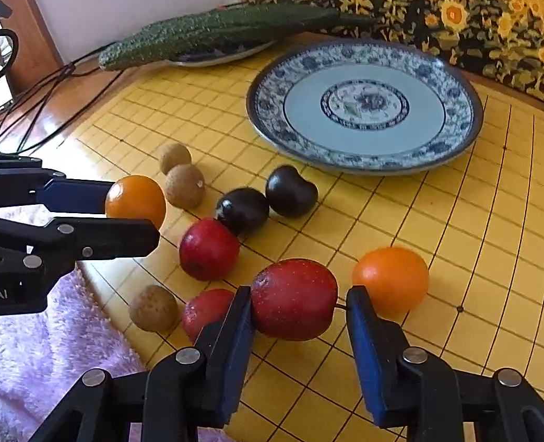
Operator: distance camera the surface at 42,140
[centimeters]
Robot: approx. 31 centimeters
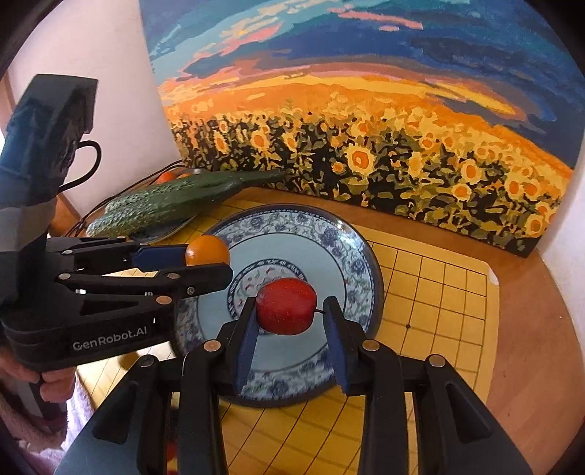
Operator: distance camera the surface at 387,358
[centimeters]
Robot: approx. 7 centimeters
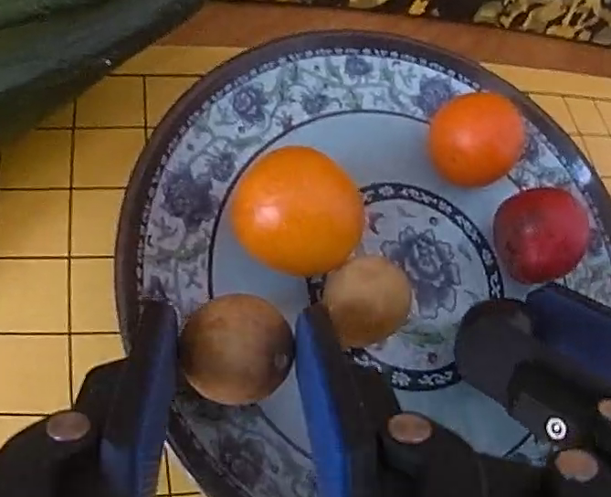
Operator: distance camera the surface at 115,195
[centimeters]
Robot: approx. 16 centimeters
